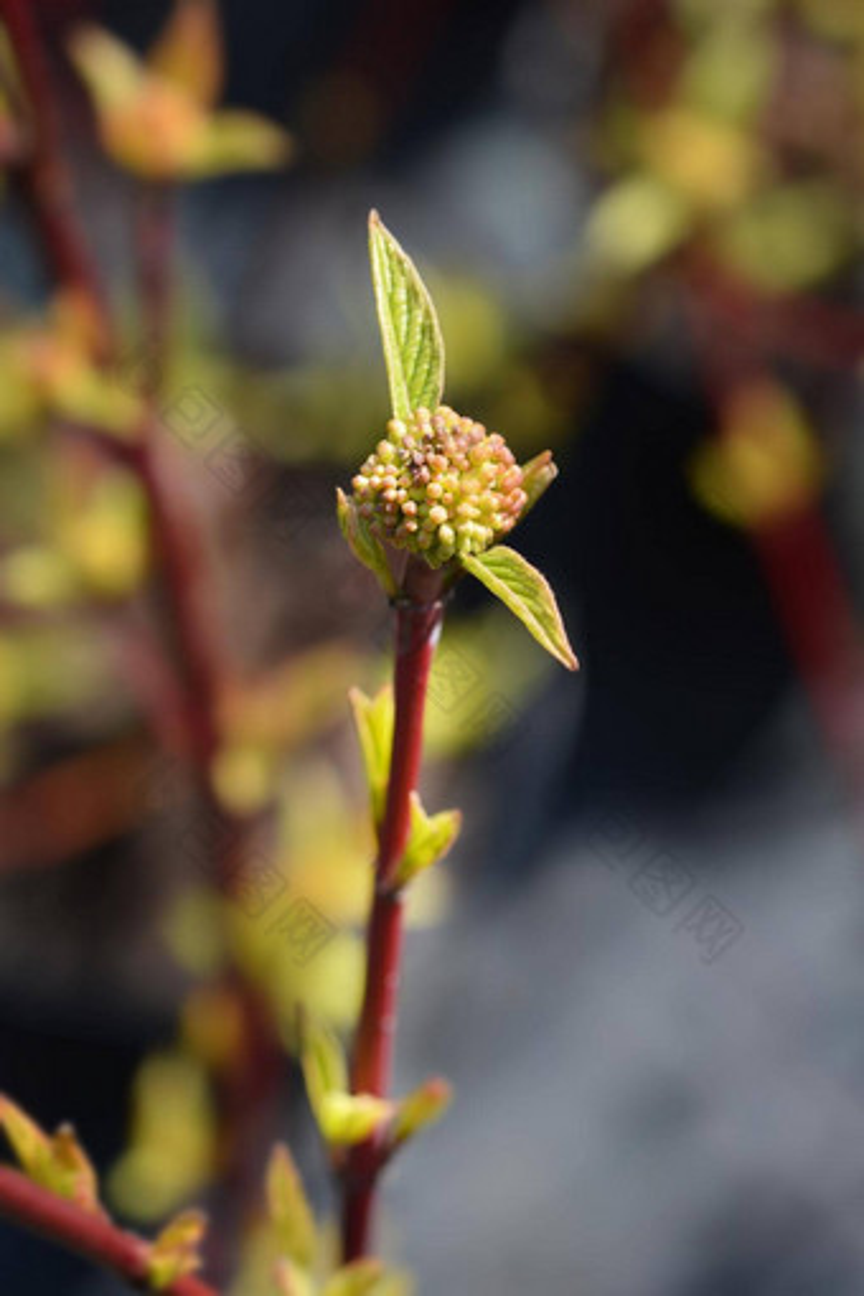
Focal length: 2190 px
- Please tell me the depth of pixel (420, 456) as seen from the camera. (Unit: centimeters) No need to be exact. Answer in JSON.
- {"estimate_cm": 18}
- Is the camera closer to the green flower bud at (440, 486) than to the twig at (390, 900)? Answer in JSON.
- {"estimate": true}
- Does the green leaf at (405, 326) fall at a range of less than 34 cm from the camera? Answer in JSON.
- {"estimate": true}
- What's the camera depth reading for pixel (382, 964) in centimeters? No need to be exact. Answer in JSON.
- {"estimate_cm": 21}
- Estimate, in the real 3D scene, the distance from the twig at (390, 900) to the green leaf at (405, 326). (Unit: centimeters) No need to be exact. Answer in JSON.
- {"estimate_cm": 6}
